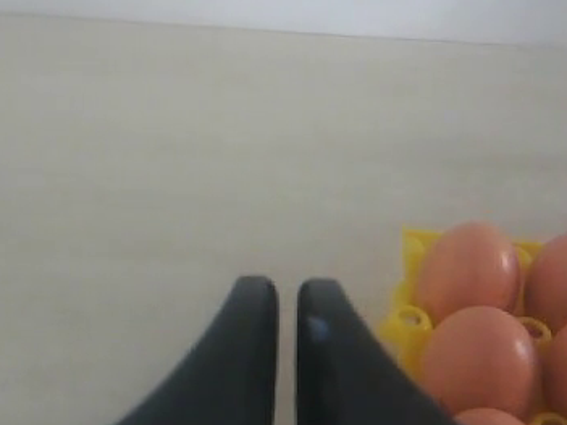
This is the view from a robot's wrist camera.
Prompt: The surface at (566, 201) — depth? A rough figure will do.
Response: 19 inches

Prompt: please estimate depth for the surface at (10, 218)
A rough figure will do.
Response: 18 inches

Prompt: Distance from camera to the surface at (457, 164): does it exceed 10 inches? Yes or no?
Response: yes

